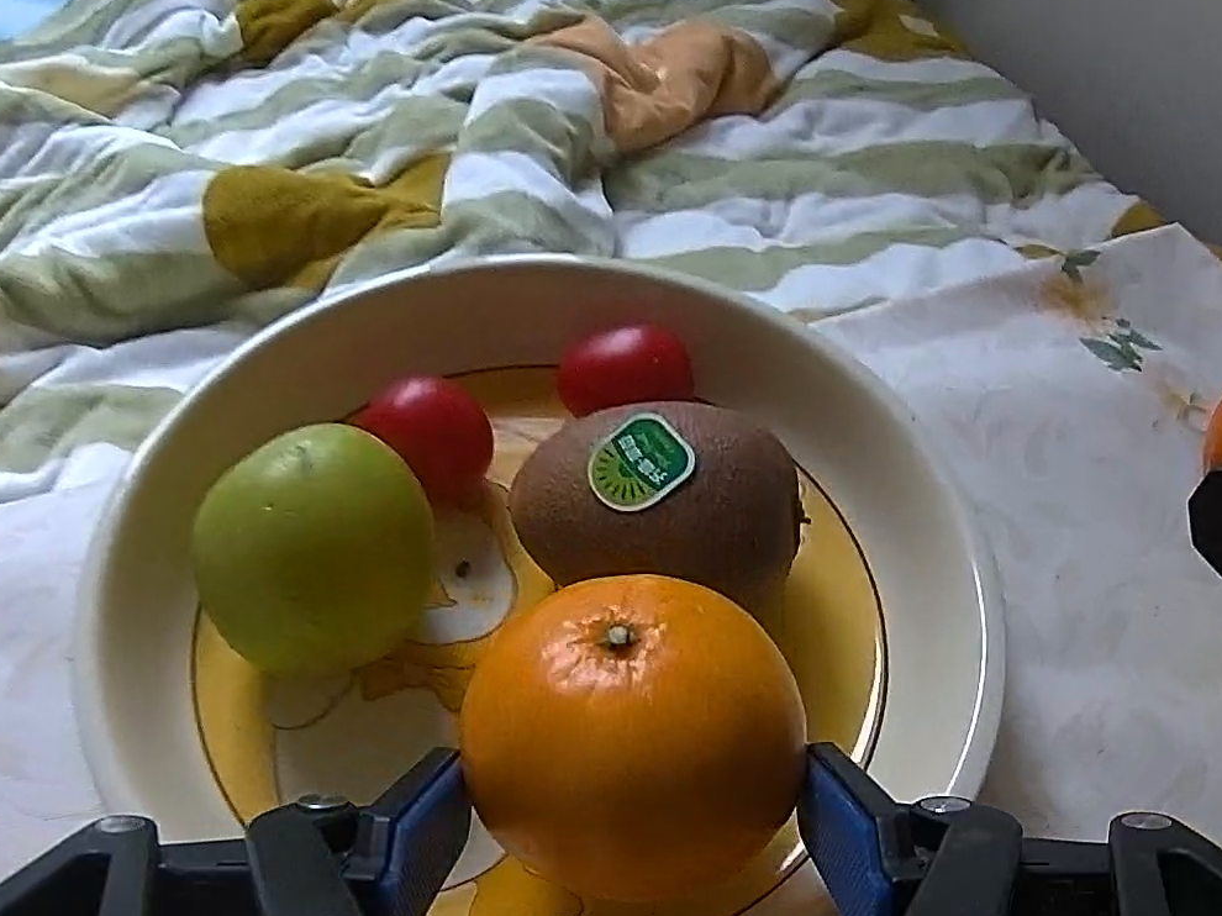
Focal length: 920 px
1. If the picture loses rows of pixels from its top, does the green apple @ <315, 533> outlast the orange @ <631, 728>?
No.
2. Cropping steadily from the left border, which object starts losing pixels first: the green apple @ <315, 533> or the kiwi @ <727, 527>?
The green apple.
3. The arm sets a ruler down so it separates the kiwi @ <727, 527> from the green apple @ <315, 533>. Which side of the ruler is the green apple @ <315, 533> on in the image, left or right?
Left.
